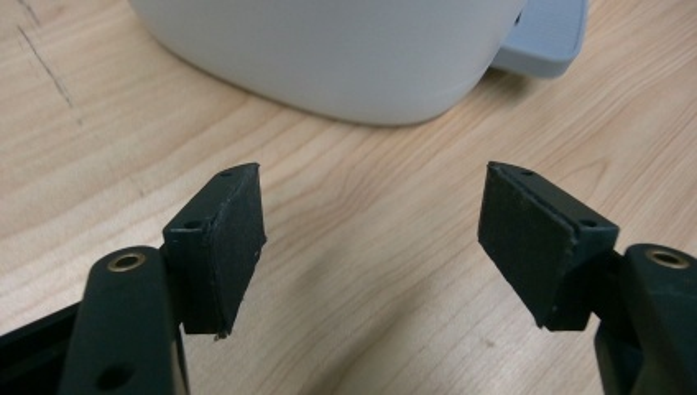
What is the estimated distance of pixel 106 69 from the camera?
15.9 centimetres

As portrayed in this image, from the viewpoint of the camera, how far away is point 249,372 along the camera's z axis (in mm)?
107

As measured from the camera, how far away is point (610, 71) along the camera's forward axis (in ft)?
0.617

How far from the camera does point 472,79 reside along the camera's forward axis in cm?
14.6

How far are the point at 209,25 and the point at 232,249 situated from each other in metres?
0.097

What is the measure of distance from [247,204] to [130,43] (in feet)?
0.441

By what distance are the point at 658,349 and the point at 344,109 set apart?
120 mm

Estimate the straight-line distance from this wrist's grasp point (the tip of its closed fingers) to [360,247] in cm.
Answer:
2.1

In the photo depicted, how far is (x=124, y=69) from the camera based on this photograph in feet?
0.526

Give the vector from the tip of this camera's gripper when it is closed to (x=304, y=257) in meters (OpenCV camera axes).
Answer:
(-0.025, 0.015, 0.013)

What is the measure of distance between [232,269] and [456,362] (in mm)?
78

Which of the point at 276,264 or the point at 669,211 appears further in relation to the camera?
the point at 669,211

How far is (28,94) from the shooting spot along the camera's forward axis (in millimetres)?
150

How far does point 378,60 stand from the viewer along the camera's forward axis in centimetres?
12.3

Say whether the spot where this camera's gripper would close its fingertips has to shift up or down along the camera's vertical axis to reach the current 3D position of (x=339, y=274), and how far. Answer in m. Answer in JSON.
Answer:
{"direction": "down", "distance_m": 0.020}

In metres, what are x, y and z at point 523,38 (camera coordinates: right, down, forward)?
(0.073, -0.065, 0.146)

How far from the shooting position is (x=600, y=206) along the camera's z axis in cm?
14.6

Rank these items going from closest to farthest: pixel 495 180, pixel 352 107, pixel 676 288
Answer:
pixel 676 288, pixel 495 180, pixel 352 107

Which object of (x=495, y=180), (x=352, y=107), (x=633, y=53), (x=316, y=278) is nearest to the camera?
(x=495, y=180)

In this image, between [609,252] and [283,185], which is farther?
[283,185]

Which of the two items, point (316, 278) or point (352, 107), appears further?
point (352, 107)

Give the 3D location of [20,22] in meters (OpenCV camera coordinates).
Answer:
(-0.156, -0.084, 0.170)

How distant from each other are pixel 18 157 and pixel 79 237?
4.6 cm

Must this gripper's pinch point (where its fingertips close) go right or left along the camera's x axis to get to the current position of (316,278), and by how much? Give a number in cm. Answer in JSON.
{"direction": "left", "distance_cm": 2.1}

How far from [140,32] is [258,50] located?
8.2 centimetres

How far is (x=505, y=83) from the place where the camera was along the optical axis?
0.176 m

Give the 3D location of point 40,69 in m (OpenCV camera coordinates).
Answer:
(-0.136, -0.056, 0.157)
